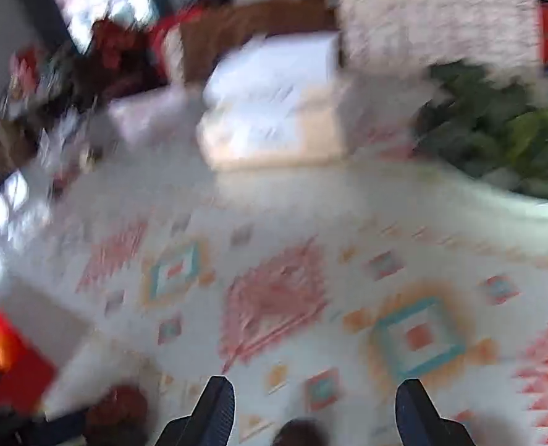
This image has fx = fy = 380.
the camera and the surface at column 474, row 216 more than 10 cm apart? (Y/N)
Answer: Y
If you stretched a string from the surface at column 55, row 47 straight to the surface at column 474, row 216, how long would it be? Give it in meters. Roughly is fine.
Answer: 6.07 m
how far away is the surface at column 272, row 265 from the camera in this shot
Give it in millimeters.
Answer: 253 mm
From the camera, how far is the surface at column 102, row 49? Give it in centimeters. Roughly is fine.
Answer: 311 cm
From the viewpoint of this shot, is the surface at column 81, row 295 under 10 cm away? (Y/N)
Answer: N
